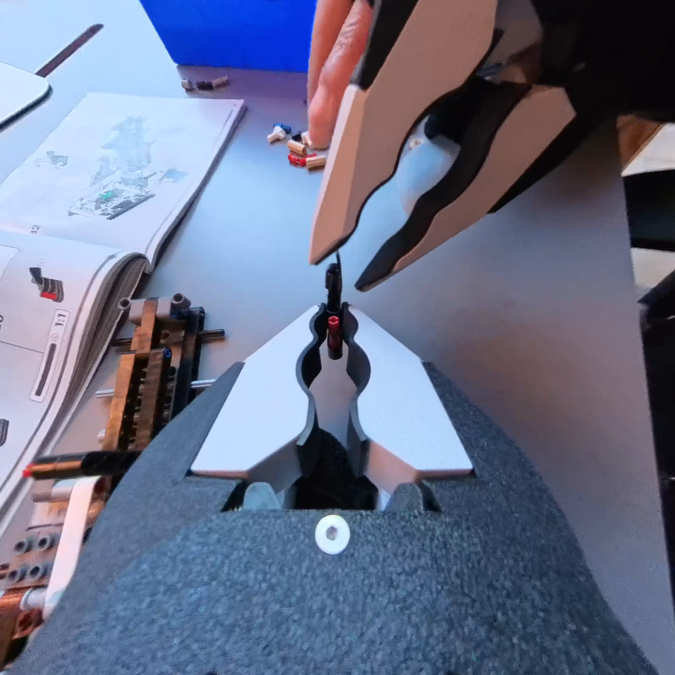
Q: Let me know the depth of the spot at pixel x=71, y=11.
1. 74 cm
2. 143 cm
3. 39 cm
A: 3.
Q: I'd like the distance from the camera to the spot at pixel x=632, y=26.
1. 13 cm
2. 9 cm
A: 2.
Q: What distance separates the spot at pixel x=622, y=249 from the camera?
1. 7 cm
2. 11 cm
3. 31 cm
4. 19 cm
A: 4.
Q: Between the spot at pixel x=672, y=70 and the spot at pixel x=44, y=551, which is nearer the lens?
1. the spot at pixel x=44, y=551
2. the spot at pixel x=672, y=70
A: 1.
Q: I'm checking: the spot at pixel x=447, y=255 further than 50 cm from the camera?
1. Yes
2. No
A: 2.
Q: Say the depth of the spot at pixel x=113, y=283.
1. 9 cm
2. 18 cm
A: 2.
